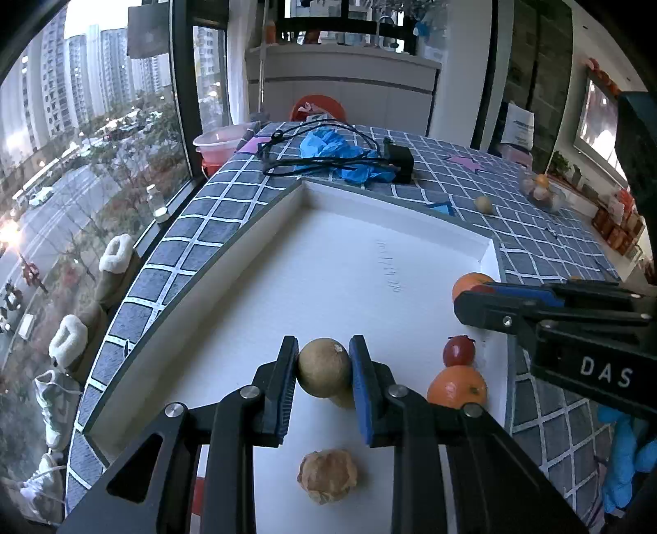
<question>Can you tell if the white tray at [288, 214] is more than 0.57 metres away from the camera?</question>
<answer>No</answer>
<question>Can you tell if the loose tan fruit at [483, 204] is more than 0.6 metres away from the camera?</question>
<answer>No</answer>
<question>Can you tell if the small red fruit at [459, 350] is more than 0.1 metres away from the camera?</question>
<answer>Yes</answer>
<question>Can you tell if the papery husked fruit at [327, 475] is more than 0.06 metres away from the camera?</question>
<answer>Yes</answer>
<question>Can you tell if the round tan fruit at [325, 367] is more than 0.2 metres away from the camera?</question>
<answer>No</answer>
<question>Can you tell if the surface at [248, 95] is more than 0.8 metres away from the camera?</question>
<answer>Yes</answer>
